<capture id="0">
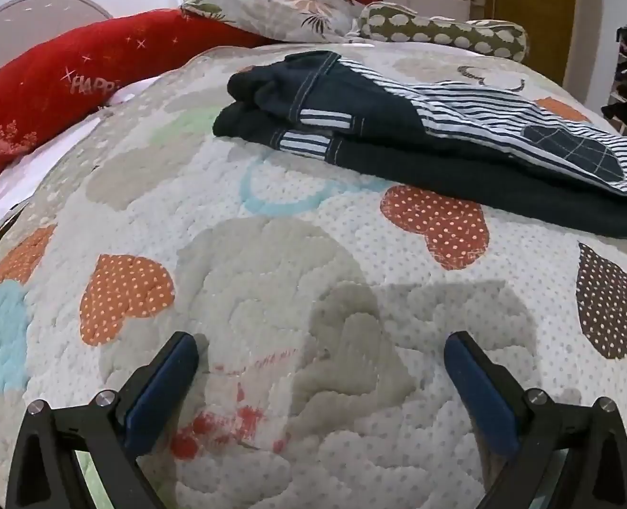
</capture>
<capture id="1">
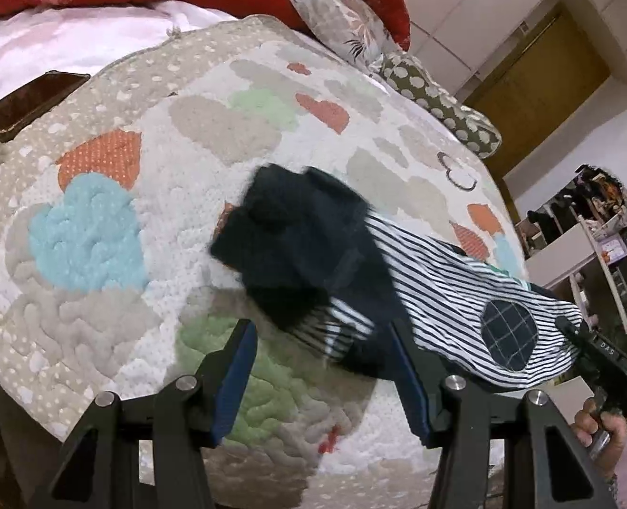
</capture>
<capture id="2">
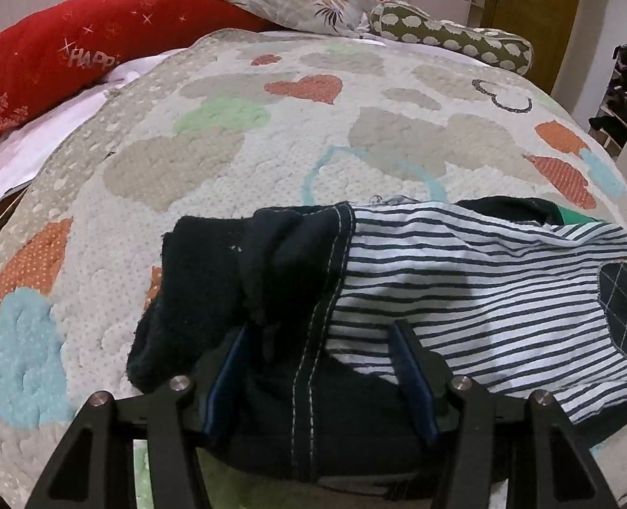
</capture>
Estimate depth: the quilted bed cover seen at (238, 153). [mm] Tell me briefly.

Its depth is about 207 millimetres.

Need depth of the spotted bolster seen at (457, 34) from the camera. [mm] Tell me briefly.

The depth is 469 millimetres.

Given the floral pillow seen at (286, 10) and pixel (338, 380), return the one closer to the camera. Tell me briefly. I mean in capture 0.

The closer one is pixel (338, 380).

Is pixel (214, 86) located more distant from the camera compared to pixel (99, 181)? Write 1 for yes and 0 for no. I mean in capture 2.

1

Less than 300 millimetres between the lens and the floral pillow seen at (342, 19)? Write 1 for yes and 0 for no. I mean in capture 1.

0

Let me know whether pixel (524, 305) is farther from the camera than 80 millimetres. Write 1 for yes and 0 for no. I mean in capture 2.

1

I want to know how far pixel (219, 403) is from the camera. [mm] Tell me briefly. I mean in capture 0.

Approximately 89 millimetres.

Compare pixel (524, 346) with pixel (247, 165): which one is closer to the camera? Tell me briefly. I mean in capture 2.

Pixel (524, 346) is closest.

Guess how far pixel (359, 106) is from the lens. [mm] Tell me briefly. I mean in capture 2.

About 265 millimetres.

